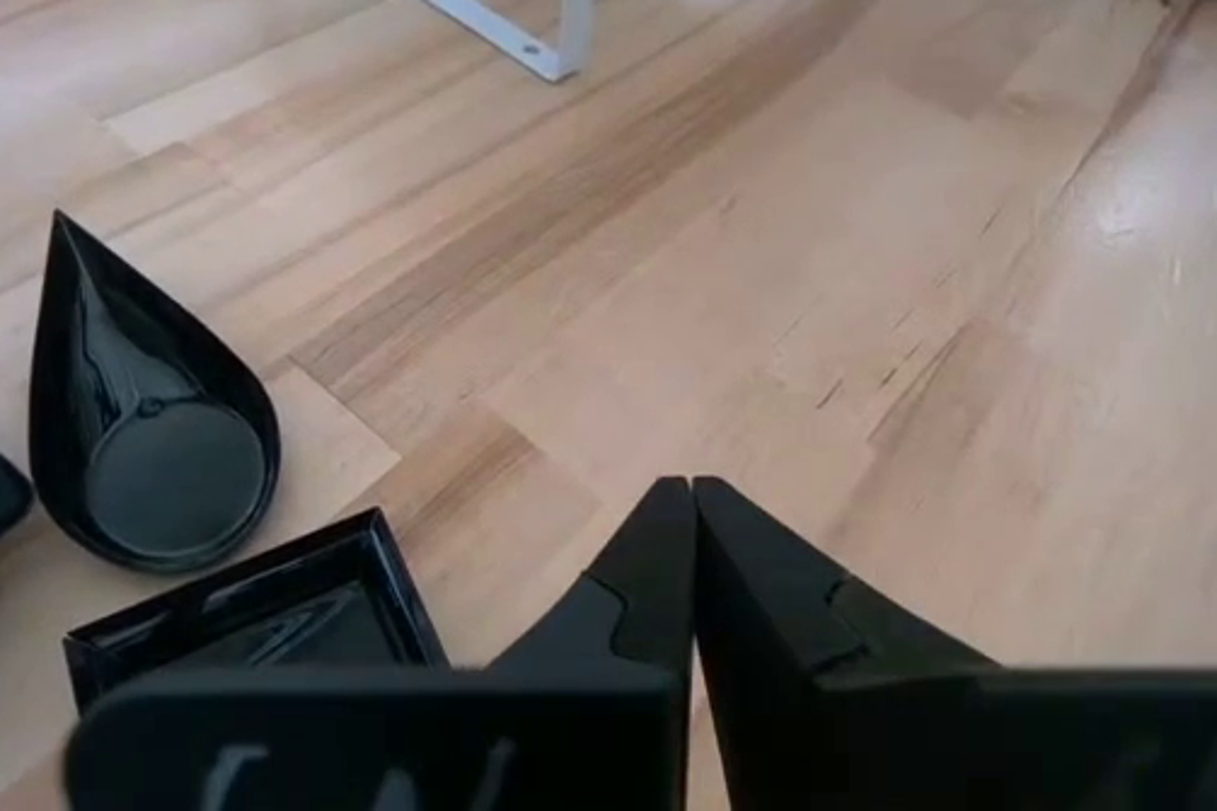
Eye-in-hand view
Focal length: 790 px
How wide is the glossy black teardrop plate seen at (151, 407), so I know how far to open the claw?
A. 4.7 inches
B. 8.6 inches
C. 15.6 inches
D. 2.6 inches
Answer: D
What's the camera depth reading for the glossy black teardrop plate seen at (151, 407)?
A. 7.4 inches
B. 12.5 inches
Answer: A
